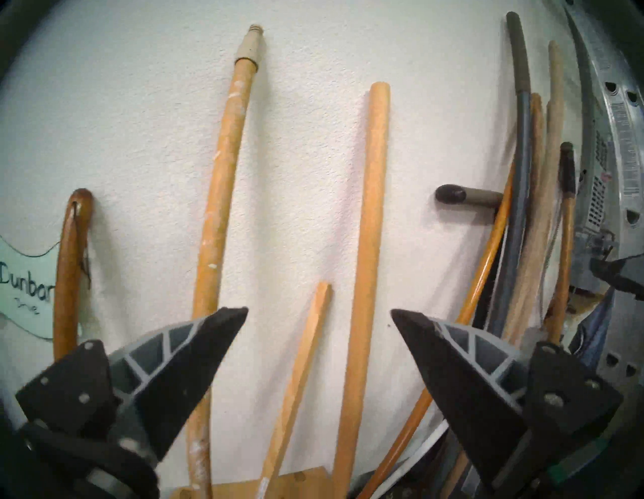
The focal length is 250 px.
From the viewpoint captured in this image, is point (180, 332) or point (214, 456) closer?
point (180, 332)

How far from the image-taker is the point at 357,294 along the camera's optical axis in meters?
0.330

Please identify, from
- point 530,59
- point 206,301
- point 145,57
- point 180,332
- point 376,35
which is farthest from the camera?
point 530,59

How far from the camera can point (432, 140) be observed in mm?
423

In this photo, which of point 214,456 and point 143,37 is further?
point 214,456

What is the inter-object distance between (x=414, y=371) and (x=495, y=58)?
0.749 metres

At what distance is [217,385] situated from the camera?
38.9cm

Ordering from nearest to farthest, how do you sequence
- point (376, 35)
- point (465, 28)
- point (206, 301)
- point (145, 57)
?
1. point (206, 301)
2. point (145, 57)
3. point (376, 35)
4. point (465, 28)

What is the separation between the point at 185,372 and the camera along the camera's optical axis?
0.238 ft

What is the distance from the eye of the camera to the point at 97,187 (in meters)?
0.262

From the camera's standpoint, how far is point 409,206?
440 millimetres

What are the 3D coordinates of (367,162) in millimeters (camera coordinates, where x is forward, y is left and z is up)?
(338, -66, 120)

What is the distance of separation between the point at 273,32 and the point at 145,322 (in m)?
0.441

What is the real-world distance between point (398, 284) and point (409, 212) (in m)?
0.141

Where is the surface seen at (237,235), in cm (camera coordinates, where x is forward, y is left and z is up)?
(34.2, 11.7, 1.8)

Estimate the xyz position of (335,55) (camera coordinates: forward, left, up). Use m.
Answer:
(0.326, -0.023, 0.281)

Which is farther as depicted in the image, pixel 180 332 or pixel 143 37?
pixel 143 37

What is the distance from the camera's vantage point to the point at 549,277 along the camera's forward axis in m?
0.703

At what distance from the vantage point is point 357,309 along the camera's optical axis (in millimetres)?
329

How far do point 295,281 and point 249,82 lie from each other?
0.916 ft

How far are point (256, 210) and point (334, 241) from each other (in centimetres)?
13.5

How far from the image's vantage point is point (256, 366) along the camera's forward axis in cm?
40.6

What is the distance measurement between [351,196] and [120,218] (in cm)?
32.9
